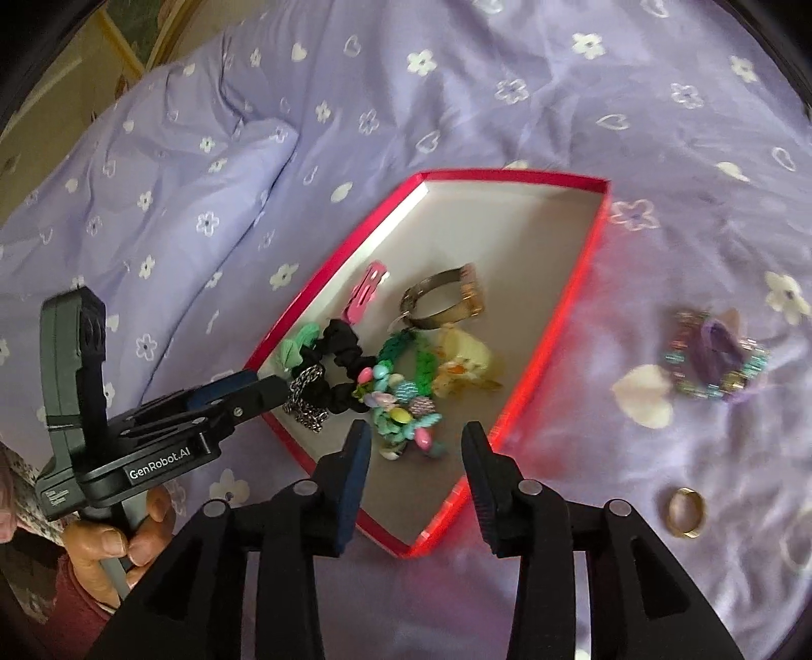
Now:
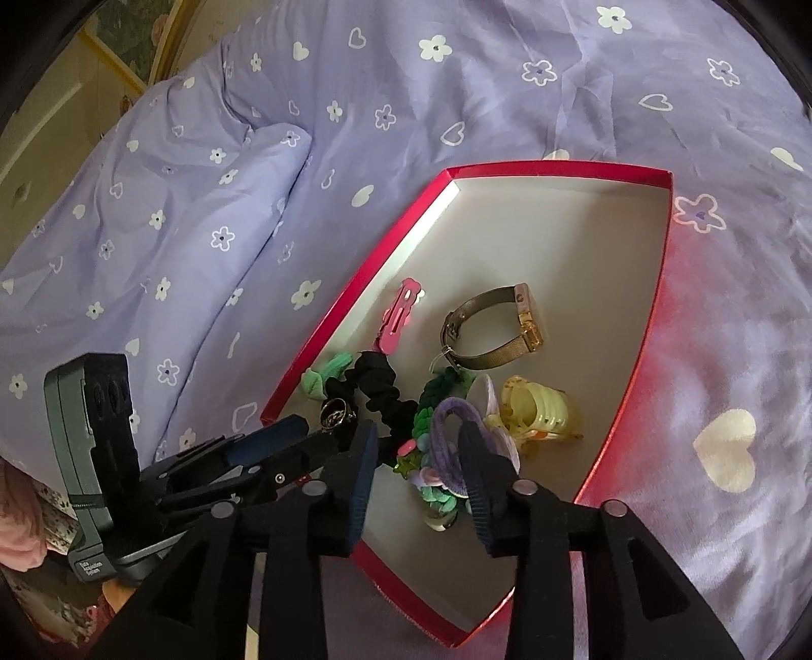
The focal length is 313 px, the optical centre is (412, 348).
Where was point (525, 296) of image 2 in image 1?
[470, 272]
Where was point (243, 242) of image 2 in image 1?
[226, 229]
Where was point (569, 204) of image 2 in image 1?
[520, 205]
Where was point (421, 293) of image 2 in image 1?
[386, 274]
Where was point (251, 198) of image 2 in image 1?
[237, 188]
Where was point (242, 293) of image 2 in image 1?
[221, 276]
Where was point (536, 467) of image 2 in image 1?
[473, 405]
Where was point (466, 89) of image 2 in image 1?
[444, 102]
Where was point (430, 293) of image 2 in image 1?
[393, 274]
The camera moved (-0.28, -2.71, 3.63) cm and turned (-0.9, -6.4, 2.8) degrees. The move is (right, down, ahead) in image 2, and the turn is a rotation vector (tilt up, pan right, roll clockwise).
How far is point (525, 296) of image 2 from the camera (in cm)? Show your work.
In image 1: (470, 272)
Lens distortion: small
Corrected for the turn = (470, 272) rotated by (0.9, 6.4, -2.8) degrees = (503, 261)
Shift in y = 261 - 296 = -35 px
Pixels from centre = 261 - 348 = -87 px
Depth = (focal length · move down - pixels from centre · move ahead) / shift = (313 · (-2.71) - (-87) · 3.63) / (-35) = (-848.23 - (-315.81)) / (-35) = -532.42 / (-35) = 15.2 cm
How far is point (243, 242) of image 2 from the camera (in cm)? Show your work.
In image 1: (226, 229)
Lens distortion: too large to triangulate
Depth ≈ 47.2 cm
